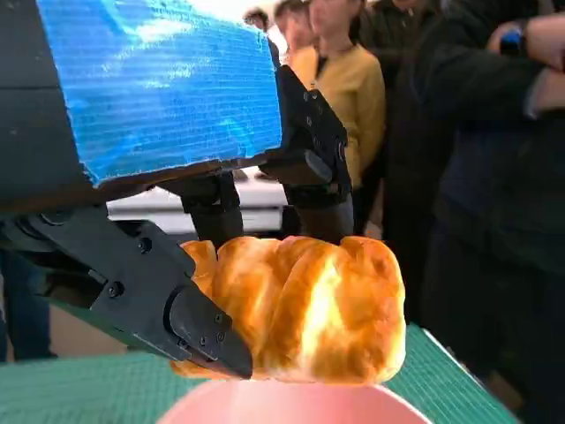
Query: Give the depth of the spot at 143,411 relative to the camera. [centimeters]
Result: roughly 34 centimeters
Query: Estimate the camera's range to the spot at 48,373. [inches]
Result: roughly 15 inches
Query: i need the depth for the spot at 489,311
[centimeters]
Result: roughly 57 centimeters
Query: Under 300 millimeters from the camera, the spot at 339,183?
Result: yes
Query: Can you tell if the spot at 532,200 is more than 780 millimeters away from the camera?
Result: no
